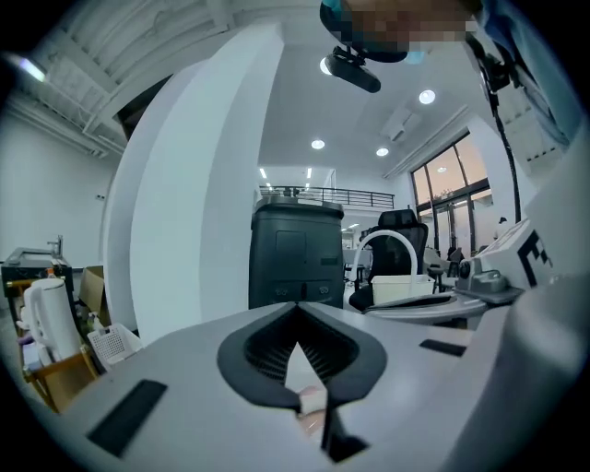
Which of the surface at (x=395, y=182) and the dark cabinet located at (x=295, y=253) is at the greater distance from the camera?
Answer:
the surface at (x=395, y=182)
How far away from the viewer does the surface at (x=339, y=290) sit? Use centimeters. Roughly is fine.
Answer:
74 centimeters
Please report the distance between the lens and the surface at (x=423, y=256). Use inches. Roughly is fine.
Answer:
34 inches
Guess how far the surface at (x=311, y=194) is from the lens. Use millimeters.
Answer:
6181 millimeters
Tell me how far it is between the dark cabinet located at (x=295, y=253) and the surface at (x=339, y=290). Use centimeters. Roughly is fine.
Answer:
34 centimeters
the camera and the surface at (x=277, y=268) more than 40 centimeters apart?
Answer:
yep
